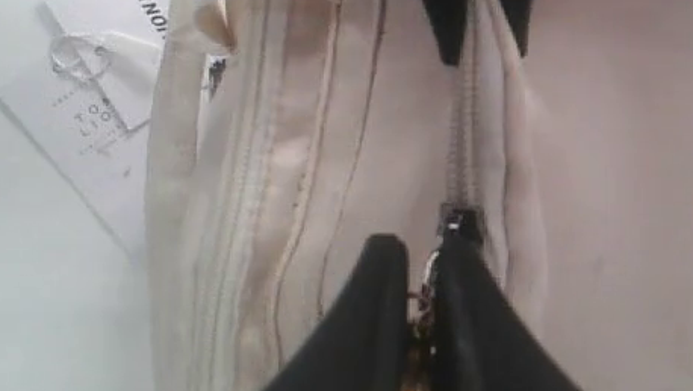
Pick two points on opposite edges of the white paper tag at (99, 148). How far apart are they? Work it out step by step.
True size ≈ 2.9 cm
Opposite edges: (67, 176), (124, 127)
Size in the image = √((124 − 67)² + (176 − 127)²) = 75 px
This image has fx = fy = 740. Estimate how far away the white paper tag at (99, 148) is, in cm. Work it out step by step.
Depth = focal length × true size ÷ size in the image = 740 × 2.9 ÷ 75 = 28.6 cm
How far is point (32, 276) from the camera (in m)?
0.296
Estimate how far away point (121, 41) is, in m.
0.318
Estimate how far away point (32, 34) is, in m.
0.311
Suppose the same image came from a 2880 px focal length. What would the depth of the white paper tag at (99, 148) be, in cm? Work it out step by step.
Depth = focal length × true size ÷ size in the image = 2880 × 2.9 ÷ 75 = 111.4 cm
